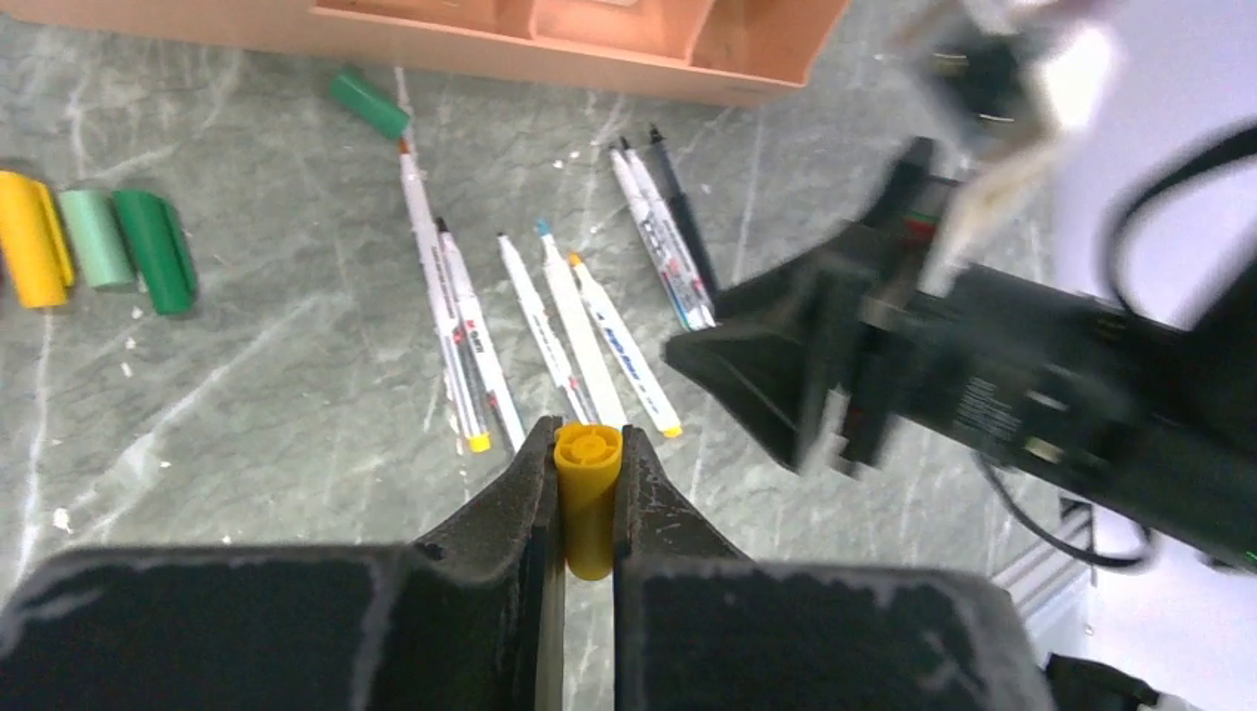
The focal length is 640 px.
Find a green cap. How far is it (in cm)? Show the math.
Location: (146, 214)
Edge pixels: (137, 190), (185, 311)
Span in pixels = √((185 − 137)² + (311 − 190)²) = 130 px
Real span ≈ 4.2 cm
Distance = focal length × real span ÷ span in pixels = 640 × 4.2 ÷ 130 = 20.7 cm
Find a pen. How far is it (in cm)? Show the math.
Location: (617, 336)
Edge pixels: (570, 255), (675, 435)
Span in pixels = √((675 − 570)² + (435 − 255)²) = 208 px
Real span ≈ 11.1 cm
Distance = focal length × real span ÷ span in pixels = 640 × 11.1 ÷ 208 = 34.2 cm
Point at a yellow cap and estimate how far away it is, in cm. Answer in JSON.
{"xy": [590, 443], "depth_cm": 11.8}
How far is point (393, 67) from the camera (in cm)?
26.2
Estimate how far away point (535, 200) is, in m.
0.30
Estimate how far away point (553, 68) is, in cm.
28.1
